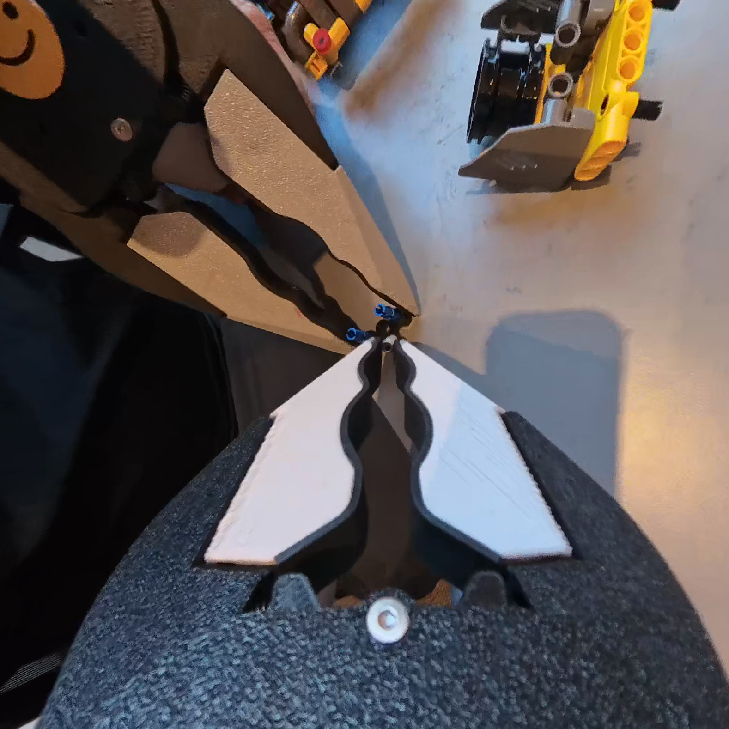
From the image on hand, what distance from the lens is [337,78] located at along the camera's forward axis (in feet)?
0.663

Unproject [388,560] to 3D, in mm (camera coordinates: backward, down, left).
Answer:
(-180, 99, -13)

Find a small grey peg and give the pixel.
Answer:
(388,344)

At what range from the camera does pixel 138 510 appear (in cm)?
30.6

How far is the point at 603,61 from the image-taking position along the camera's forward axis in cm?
11.7

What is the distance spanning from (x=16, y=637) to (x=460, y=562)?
0.356m

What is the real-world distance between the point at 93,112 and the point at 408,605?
0.156 metres

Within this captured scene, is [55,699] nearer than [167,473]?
Yes

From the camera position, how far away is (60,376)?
0.927 feet

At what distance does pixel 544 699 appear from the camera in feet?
0.134

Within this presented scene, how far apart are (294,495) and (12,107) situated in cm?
14.2

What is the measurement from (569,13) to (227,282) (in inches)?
5.66

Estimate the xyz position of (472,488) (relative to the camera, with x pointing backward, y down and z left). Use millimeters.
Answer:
(-73, 26, -23)

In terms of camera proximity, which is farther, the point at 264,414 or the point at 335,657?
the point at 264,414

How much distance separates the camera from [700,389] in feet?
0.371

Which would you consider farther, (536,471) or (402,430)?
(402,430)

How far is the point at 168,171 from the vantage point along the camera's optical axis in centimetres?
14.3

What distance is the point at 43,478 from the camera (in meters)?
0.258
